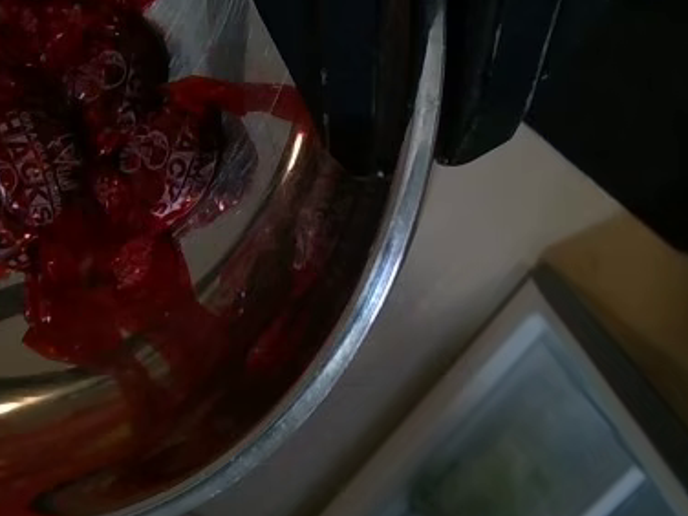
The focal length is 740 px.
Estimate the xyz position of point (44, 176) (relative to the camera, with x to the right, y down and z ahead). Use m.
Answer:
(-0.054, -0.015, 0.132)

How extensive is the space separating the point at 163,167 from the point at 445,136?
0.215ft

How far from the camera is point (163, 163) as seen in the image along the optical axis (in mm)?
130

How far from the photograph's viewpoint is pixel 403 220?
83 millimetres

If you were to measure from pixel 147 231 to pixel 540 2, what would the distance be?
0.091 m

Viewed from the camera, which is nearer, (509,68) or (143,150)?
(509,68)

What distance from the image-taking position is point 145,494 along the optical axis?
0.114m

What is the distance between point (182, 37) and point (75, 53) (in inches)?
0.76

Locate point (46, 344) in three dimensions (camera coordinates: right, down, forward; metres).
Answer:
(-0.059, 0.017, 0.149)

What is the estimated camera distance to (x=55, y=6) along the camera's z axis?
0.131m

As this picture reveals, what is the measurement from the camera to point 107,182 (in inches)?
5.22

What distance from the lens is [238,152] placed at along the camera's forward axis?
13.3 cm

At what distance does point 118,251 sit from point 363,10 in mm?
87

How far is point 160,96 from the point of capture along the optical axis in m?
0.132

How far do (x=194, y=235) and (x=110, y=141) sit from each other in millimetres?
22

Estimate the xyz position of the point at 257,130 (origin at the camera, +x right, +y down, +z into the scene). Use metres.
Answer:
(-0.016, -0.023, 0.132)

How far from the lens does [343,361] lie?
0.094m

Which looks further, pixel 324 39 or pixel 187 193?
pixel 187 193

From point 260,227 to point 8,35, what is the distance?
5.8 centimetres

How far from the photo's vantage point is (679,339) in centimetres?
82.0
